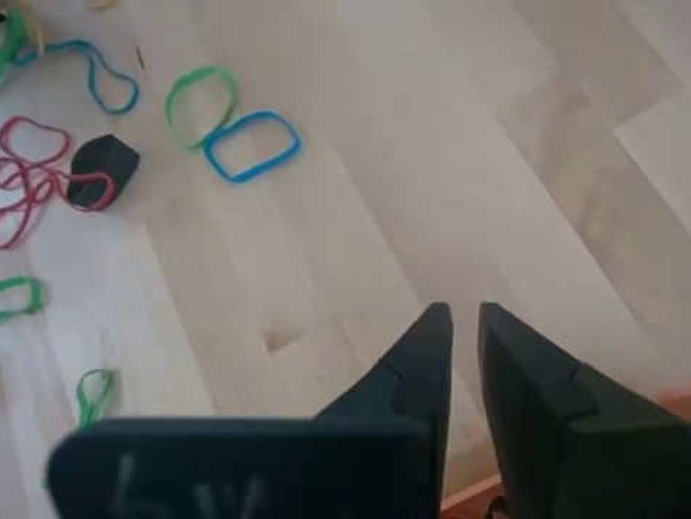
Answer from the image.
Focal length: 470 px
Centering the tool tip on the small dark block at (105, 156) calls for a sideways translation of 22.2 cm to the left.
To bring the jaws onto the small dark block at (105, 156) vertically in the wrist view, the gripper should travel 0.8 cm up.
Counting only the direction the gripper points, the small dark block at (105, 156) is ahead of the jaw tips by 22.2 cm.
